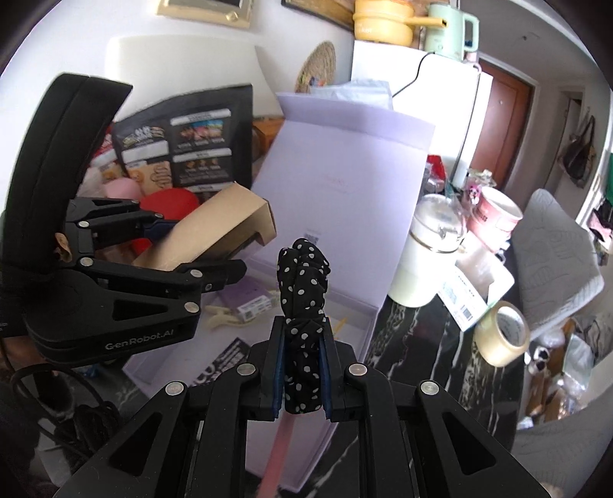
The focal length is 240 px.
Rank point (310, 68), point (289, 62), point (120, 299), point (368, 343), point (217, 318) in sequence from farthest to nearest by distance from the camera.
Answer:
point (289, 62)
point (310, 68)
point (217, 318)
point (368, 343)
point (120, 299)

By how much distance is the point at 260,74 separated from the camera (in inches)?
16.24

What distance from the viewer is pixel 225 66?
1.134 ft

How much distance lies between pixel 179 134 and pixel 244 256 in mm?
230

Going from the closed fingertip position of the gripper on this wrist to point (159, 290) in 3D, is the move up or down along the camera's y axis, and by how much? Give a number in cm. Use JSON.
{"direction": "up", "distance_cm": 2.2}

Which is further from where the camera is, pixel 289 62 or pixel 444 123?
pixel 444 123

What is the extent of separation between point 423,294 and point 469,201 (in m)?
0.41

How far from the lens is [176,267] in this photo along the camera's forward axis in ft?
0.40

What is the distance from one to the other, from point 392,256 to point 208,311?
0.25 metres

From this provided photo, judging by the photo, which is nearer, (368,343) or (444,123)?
(368,343)

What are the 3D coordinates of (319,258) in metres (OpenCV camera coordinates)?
(0.010, -0.002, 0.136)

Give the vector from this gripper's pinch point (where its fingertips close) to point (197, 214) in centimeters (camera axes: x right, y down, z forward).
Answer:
(-7.6, -7.0, 2.6)

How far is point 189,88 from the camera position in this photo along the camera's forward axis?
31.1 centimetres

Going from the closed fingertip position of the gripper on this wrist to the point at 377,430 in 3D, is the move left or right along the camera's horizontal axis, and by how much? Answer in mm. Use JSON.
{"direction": "right", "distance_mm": 19}

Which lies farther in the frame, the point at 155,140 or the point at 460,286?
the point at 460,286

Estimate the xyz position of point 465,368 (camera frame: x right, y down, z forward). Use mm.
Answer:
(242, 158, 260)

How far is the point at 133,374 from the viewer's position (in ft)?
0.65

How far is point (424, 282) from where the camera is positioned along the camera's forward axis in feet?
0.95

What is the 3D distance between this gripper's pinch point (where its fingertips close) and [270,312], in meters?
0.20

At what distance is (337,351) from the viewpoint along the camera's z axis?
3.74 inches

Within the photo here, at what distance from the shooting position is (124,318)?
77 mm

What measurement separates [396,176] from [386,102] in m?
0.22

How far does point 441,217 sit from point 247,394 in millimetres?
274

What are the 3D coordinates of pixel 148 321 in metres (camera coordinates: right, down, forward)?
(-0.062, 0.024, 0.078)

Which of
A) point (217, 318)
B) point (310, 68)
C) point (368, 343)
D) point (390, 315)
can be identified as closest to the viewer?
point (368, 343)

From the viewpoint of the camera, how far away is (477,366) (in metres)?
0.26

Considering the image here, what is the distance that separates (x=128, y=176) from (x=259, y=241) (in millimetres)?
285
